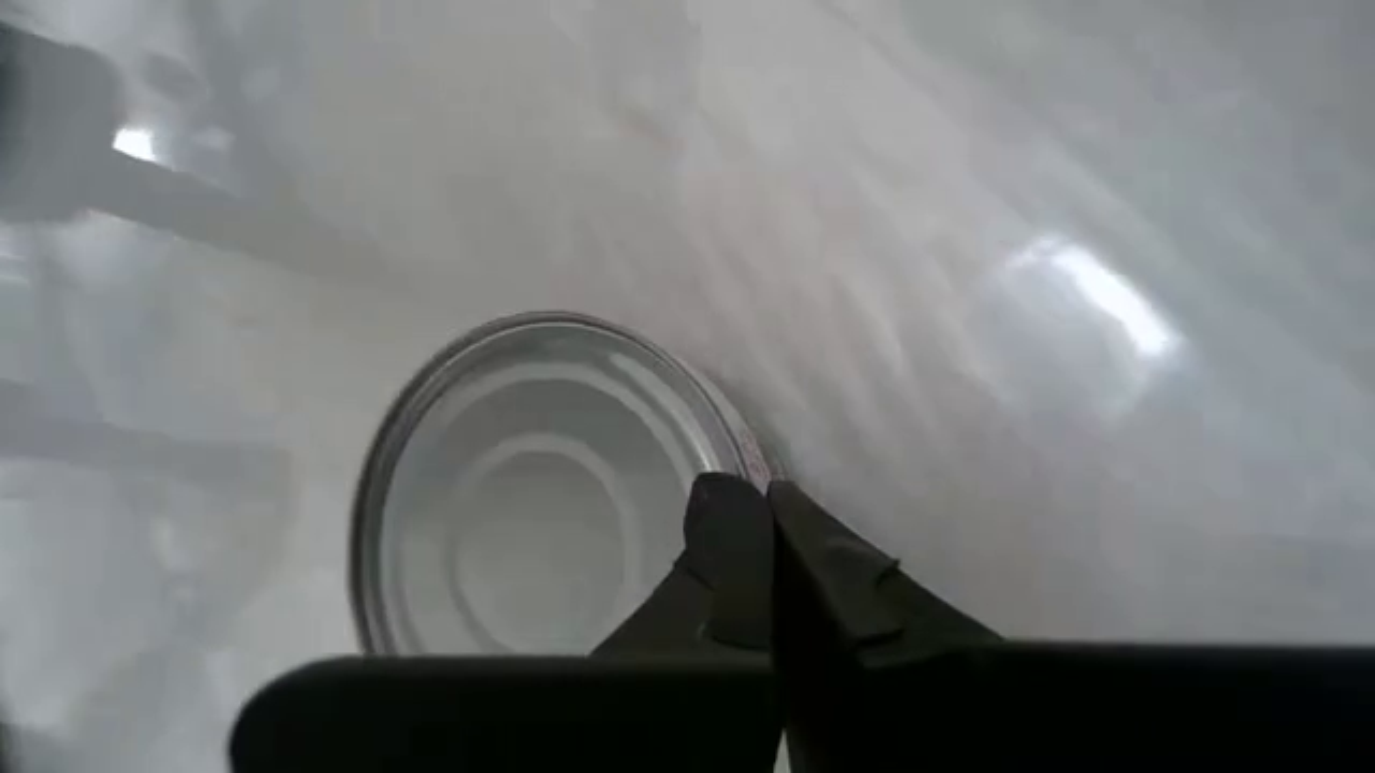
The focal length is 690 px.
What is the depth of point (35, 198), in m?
0.28
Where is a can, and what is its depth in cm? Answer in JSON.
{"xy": [555, 428], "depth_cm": 15.3}
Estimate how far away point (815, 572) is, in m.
0.07
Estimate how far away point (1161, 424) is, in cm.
11.6
